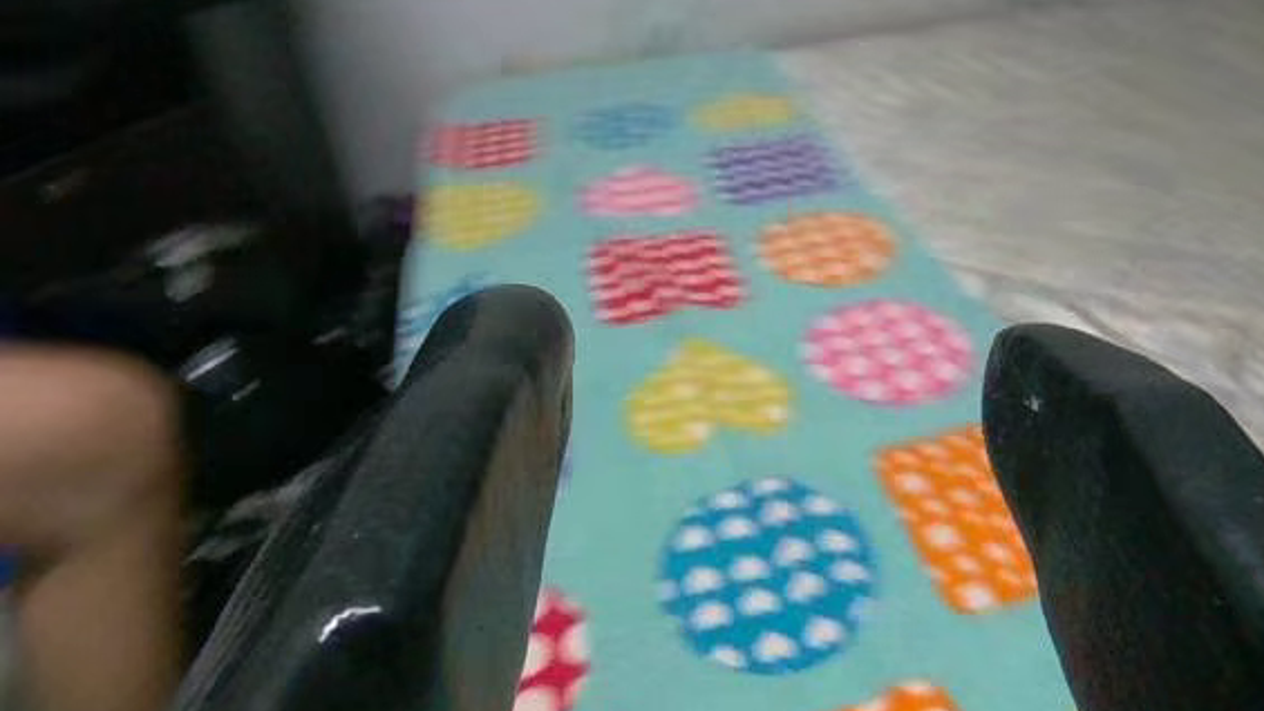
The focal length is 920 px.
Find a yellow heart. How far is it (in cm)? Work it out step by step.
Location: (708, 387)
Edges: (628, 411), (778, 375)
Size in pixels = √((778 − 628)² + (411 − 375)²) = 154 px
True size ≈ 11.7 cm
Distance from the camera = focal length × true size / size in pixels = 920 × 11.7 / 154 = 69.9 cm
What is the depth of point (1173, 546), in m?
0.064
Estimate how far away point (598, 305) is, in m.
0.795
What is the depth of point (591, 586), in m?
0.550
